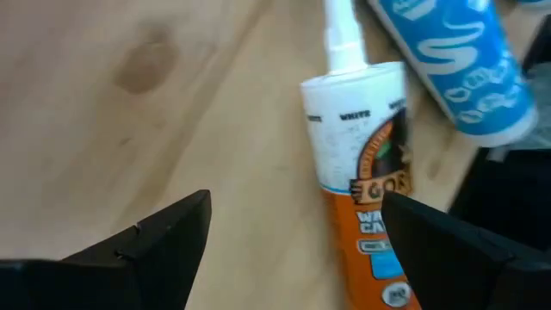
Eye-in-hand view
For the fingertips to be even with the caulk tube at (355, 98), the arm must advance 34 millimetres.
To reach the caulk tube at (355, 98), the hand has to go right.
